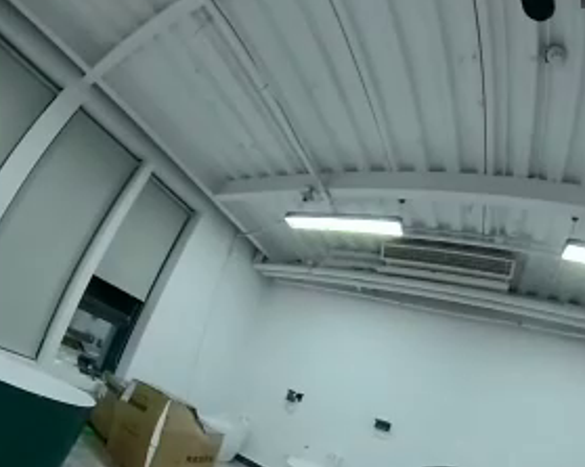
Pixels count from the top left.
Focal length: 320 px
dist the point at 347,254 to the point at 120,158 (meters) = 2.67
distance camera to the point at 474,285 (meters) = 2.85
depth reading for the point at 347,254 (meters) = 3.85
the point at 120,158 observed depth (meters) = 3.05
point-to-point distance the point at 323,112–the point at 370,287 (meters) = 1.98
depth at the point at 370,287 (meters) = 3.50
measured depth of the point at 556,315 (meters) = 2.31
